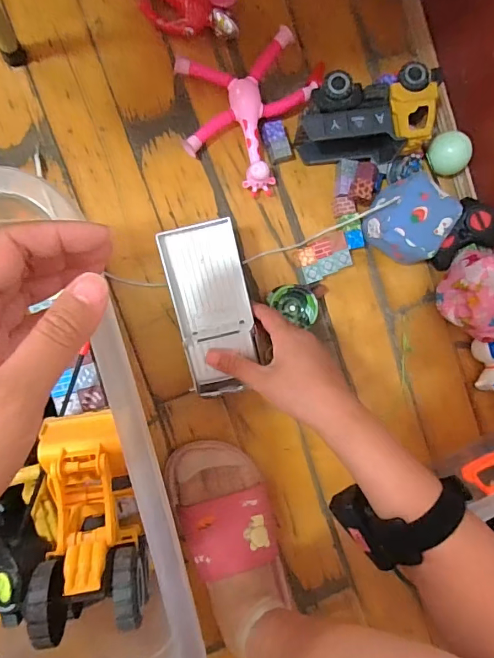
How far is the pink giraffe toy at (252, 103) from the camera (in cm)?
50.4
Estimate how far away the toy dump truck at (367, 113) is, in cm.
50.2
